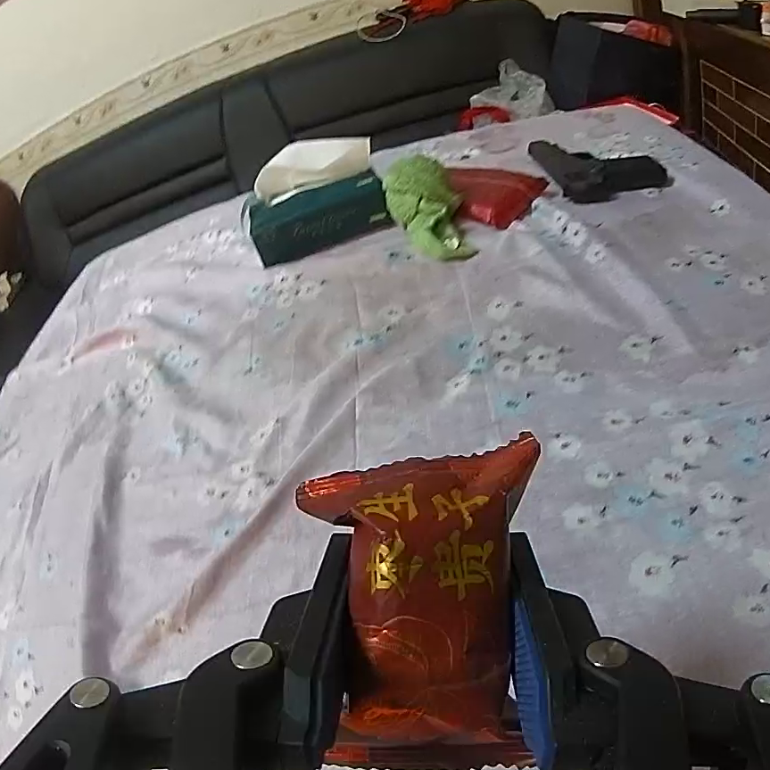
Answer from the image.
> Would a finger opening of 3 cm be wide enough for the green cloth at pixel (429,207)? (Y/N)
N
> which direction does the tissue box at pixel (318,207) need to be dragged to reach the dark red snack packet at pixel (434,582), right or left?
right
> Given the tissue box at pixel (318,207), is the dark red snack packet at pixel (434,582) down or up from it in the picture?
down
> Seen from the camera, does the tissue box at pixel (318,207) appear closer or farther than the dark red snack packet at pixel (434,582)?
farther
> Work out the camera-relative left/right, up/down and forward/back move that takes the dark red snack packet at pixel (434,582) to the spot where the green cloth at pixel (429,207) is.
left: 0.2 cm / up: 21.3 cm / forward: 39.4 cm
